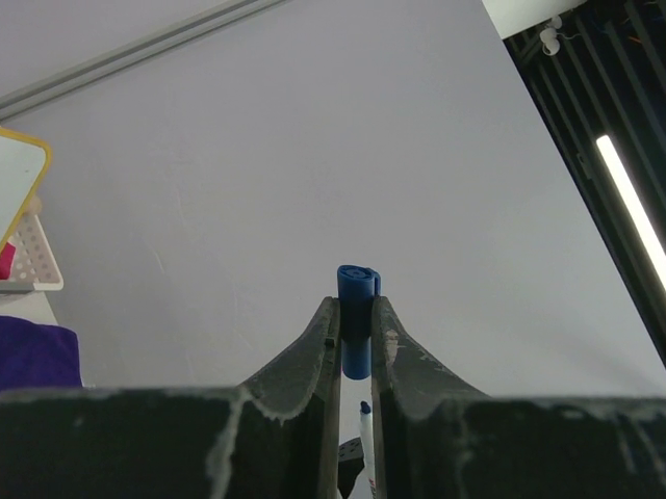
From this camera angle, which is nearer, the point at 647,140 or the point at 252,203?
the point at 252,203

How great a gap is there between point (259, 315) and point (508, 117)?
0.59 m

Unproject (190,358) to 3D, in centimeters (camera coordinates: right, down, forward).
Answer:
(-25.2, 19.4, 81.6)

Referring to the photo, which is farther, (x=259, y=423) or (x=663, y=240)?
(x=663, y=240)

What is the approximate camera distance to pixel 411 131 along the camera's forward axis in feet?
2.73

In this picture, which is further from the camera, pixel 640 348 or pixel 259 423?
pixel 640 348

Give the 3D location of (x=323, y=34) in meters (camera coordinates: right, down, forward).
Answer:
(-0.018, -0.404, 0.847)

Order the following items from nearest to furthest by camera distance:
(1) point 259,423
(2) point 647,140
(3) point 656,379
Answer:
1. (1) point 259,423
2. (3) point 656,379
3. (2) point 647,140

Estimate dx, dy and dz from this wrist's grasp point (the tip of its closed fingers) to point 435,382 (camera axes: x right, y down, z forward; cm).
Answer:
(1.0, 0.4, -7.0)

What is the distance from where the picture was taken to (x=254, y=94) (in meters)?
0.84

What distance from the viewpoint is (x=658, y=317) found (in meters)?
2.38

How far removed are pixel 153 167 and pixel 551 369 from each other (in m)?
0.81

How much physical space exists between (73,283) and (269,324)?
0.36 meters

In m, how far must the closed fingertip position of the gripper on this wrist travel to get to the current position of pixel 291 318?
0.68

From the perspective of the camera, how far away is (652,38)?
6.194 feet

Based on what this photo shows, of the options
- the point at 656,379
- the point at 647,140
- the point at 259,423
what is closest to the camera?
the point at 259,423

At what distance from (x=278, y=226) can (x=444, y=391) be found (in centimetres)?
76.5

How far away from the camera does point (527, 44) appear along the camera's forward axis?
7.826ft

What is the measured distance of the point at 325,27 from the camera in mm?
848

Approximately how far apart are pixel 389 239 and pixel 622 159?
1.99 metres

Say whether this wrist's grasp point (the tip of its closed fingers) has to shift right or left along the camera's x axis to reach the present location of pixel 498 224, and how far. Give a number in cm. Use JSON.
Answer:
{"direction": "right", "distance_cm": 30.0}

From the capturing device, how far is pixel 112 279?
827mm

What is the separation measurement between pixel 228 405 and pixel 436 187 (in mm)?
818

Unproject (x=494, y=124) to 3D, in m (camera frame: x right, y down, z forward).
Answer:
(0.305, -0.236, 0.827)

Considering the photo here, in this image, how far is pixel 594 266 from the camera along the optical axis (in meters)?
0.81

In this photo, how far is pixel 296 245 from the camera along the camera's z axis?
32.42 inches

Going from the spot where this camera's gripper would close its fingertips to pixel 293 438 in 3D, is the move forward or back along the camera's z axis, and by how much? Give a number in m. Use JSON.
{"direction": "back", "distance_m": 0.092}
